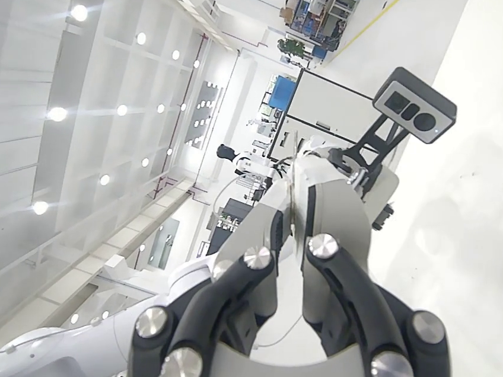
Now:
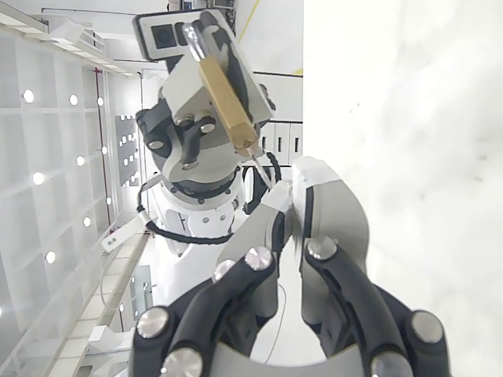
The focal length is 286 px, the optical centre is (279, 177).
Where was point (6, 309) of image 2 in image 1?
[52, 207]
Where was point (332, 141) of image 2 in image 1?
[428, 196]
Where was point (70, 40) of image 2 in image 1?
[193, 3]
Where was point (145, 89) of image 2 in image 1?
[237, 66]
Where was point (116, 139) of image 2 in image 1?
[196, 100]
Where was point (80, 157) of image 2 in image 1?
[162, 106]
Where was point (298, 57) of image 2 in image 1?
hidden
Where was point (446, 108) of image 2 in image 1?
out of view
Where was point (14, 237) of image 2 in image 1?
[82, 153]
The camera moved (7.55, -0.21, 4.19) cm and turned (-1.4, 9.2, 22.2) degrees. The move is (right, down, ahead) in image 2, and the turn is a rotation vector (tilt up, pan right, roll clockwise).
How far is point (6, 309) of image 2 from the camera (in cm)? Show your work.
Match in image 1: (52, 207)
Lens distortion: too large to triangulate
Depth ≈ 330.7 cm
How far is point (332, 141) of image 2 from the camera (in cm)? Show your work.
Match in image 1: (428, 196)
Lens distortion: small
Corrected for the turn = (428, 196) rotated by (1.4, -9.2, -22.2) degrees = (370, 143)
Disparity in x = 370 - 332 = 38 px
Pixels from centre = 370 - 279 = 91 px
Depth = (focal length · move right - pixels from centre · move ahead) / disparity = (286 · 7.55 - 91 · 4.19) / 38 = (2159.3 - 381.29) / 38 = 1778.01 / 38 = 46.8 cm
